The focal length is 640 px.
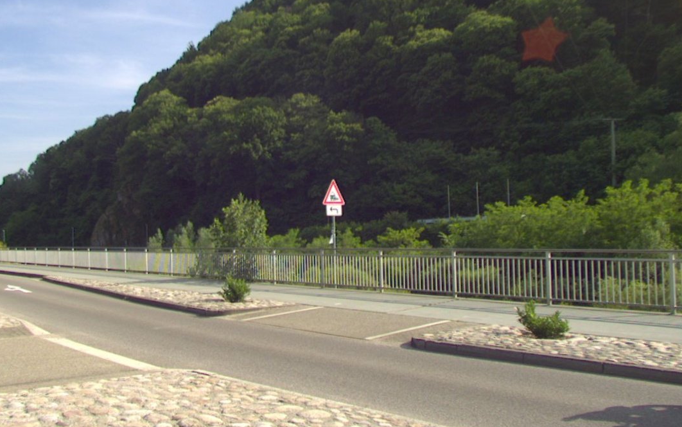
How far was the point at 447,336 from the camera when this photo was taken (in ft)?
35.2

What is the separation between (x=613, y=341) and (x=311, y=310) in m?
6.76

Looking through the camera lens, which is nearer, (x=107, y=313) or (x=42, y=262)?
(x=107, y=313)

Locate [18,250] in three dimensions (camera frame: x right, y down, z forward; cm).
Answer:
(-2300, 254, 4314)

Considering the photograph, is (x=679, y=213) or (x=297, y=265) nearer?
(x=297, y=265)

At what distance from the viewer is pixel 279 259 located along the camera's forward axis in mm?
21270

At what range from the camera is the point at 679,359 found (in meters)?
8.66

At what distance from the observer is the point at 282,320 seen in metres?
13.8

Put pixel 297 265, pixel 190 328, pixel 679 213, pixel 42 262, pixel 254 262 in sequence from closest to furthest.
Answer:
pixel 190 328 → pixel 297 265 → pixel 254 262 → pixel 42 262 → pixel 679 213

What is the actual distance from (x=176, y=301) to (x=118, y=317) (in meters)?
3.09

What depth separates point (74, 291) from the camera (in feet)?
76.2

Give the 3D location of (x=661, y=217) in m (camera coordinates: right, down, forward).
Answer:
(19.86, 0.28, 43.43)

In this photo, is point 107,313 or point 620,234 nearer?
point 107,313

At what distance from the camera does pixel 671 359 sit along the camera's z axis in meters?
8.90

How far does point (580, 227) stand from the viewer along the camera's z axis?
49.8 meters

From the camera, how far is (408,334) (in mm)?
11603

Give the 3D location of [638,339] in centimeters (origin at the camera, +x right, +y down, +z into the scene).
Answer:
(463, 194, 1082)

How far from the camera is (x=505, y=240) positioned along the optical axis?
54.1 m

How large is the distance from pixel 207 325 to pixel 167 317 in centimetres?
208

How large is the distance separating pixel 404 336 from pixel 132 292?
1200cm

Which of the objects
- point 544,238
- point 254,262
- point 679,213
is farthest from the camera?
point 544,238

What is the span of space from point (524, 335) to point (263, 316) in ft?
19.3

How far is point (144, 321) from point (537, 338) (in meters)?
7.74
